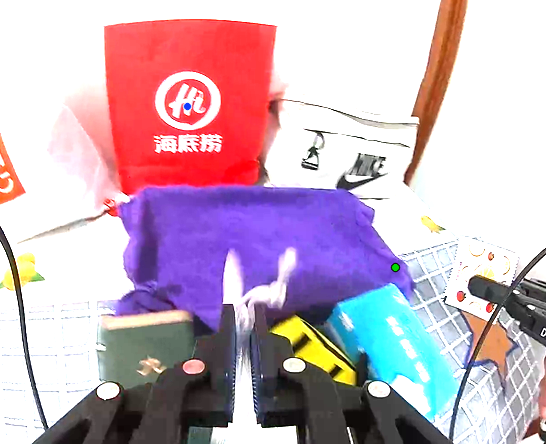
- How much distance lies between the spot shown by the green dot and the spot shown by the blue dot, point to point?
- Somewhere around 35.3 cm.
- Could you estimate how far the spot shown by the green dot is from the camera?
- Maybe 34.4 cm.
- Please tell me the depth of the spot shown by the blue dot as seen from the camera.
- Somewhere near 33.6 cm.
